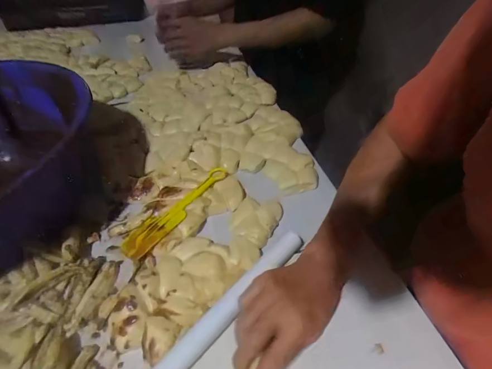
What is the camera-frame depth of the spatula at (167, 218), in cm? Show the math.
Edges: (124, 254), (226, 169)
Actual size across the view ~ 19.6 cm
Apparent size = sqrt((226 - 124)**2 + (254 - 169)**2) = 133 px
Focal length ~ 310 px
Depth = focal length * actual size / apparent size = 310 * 19.6 / 133 = 45.7 cm
